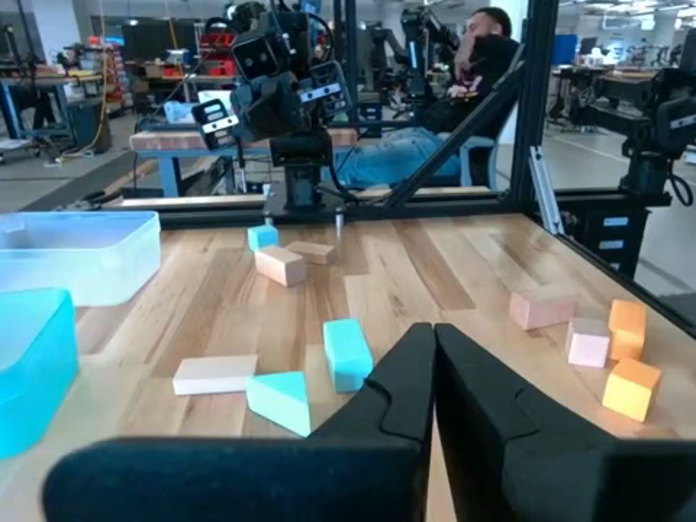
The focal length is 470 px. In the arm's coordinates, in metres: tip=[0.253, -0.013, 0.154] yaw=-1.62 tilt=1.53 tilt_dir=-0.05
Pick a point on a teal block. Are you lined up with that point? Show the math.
Teal block: pixel (276, 390)
Where the gripper would land, going straight down: below the picture
Gap right in the picture: about -0.096 m
Gap up in the picture: about 0.172 m
Picture right, in the arm's axes = (cos(yaw), sin(yaw)) = (cos(-1.62), sin(-1.62)) = (-0.049, -0.999)
Picture up, in the arm's axes = (-sin(yaw), cos(yaw)) = (0.999, -0.049)
Move = gap right * picture right + gap up * picture up = -0.096 * (-0.049, -0.999) + 0.172 * (0.999, -0.049) = (0.177, 0.087) m
New position = tip + move = (0.253, -0.013) + (0.177, 0.087) = (0.430, 0.074) m
Length of the move = sqrt(0.177^2 + 0.087^2) = 0.197 m
Lined up (within 0.02 m)? 0.197 >= 0.02, so no
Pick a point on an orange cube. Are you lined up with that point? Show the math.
Orange cube: pixel (634, 377)
Where the gripper would land, going straight down: below the picture
Gap right in the picture: about 0.161 m
Gap up in the picture: about 0.190 m
Picture right, in the arm's axes = (cos(yaw), sin(yaw)) = (cos(-1.62), sin(-1.62)) = (-0.049, -0.999)
Picture up, in the arm's axes = (-sin(yaw), cos(yaw)) = (0.999, -0.049)
Move = gap right * picture right + gap up * picture up = 0.161 * (-0.049, -0.999) + 0.190 * (0.999, -0.049) = (0.182, -0.170) m
New position = tip + move = (0.253, -0.013) + (0.182, -0.170) = (0.435, -0.183) m
Length of the move = sqrt(0.182^2 + (-0.170)^2) = 0.249 m
Lined up (within 0.02 m)? 0.249 >= 0.02, so no
